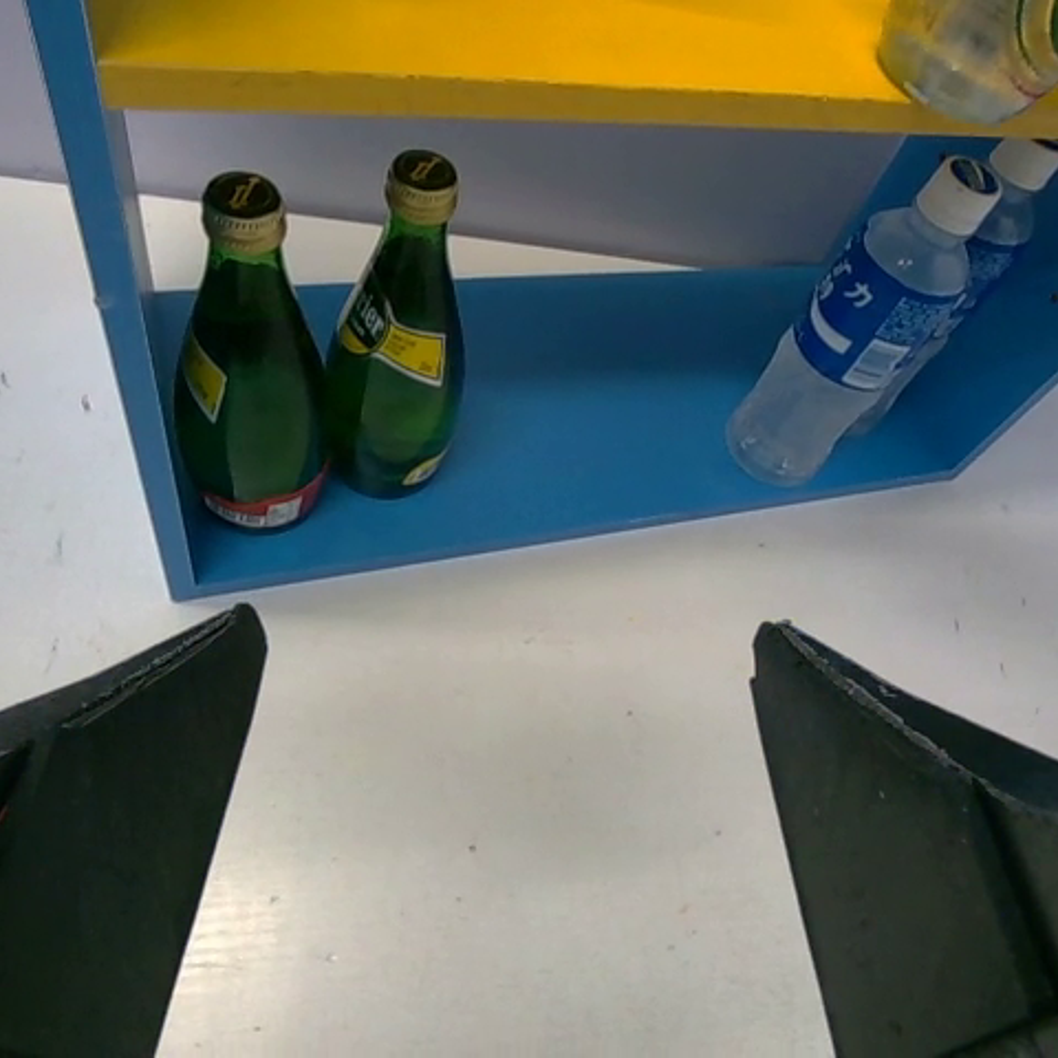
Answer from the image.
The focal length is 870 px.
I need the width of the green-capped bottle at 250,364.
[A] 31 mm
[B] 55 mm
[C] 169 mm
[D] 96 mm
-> [B]
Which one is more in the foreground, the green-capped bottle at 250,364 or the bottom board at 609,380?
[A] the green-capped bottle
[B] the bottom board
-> [A]
